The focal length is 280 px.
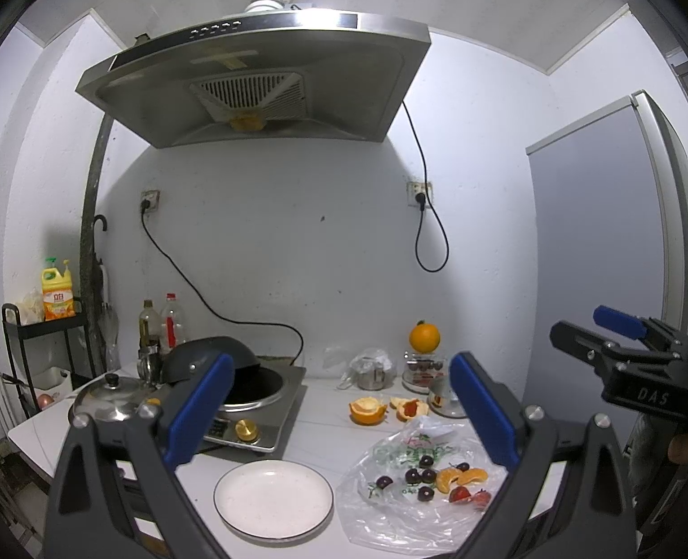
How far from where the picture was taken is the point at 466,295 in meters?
0.93

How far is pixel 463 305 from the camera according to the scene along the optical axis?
0.93m

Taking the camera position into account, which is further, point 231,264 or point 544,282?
point 231,264

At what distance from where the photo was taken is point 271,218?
874 mm

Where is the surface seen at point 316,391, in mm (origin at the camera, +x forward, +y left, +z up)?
(788, 83, -342)

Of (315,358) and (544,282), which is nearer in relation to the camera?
(544,282)

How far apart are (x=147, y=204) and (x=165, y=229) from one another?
14.1cm

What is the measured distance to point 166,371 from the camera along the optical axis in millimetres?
578

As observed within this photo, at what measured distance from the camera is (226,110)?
66.3 cm

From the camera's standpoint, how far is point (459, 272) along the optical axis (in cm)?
92.1

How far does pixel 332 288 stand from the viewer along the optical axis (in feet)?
2.93

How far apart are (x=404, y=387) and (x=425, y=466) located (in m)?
0.41

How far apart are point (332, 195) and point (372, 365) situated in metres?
0.55

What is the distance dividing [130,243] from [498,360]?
152.6cm

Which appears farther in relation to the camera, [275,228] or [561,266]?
[275,228]

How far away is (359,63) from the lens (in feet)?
1.59

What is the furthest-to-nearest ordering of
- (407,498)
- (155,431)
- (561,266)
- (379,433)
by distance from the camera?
(561,266) → (379,433) → (407,498) → (155,431)

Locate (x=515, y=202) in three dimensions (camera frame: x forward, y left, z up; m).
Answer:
(0.934, -0.699, 0.313)

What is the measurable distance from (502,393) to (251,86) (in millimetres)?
830

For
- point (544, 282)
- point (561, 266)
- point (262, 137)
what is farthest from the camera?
point (262, 137)

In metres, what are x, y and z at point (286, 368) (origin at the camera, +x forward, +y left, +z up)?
(0.758, 0.167, -0.259)

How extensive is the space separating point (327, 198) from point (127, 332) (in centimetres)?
94.6

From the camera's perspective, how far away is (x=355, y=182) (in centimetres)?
88.9
